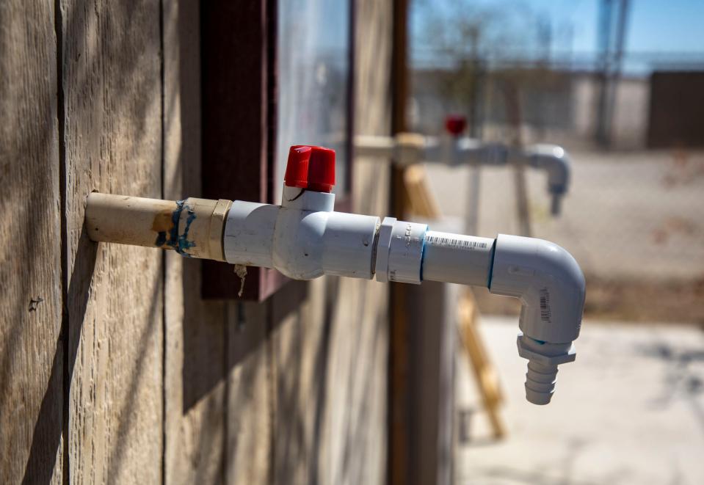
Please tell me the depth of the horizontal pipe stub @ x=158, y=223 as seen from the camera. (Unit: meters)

0.62 m

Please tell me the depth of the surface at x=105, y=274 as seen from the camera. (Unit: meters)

0.63 m

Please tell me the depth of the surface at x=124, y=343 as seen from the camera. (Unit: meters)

0.65 m

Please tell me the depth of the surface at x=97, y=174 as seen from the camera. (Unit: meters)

0.62 m

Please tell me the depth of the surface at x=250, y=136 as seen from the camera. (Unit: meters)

0.77 m

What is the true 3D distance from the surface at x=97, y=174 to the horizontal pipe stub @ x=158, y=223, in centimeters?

4 cm

